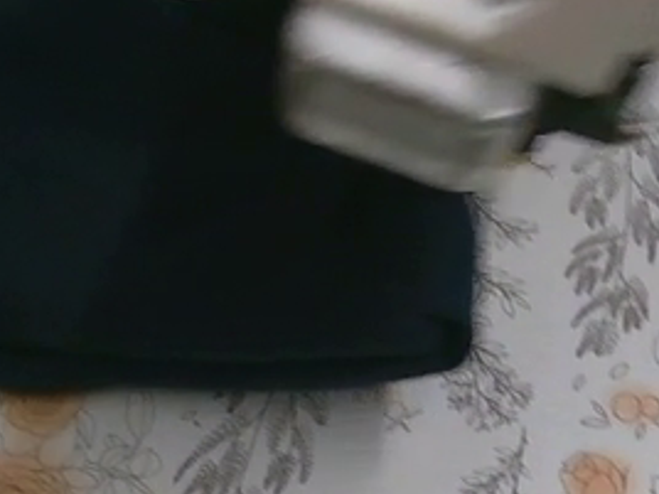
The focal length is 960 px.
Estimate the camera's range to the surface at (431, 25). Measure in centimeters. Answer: The depth is 15.1 centimeters.
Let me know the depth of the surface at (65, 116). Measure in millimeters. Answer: I'd estimate 331 millimeters.
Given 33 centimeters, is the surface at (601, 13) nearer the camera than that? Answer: Yes.
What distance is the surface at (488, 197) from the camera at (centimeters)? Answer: It's about 31.5 centimeters away.
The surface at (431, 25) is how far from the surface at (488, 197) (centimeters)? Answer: Just about 16.9 centimeters.
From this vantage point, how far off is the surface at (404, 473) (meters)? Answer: 0.255 meters.
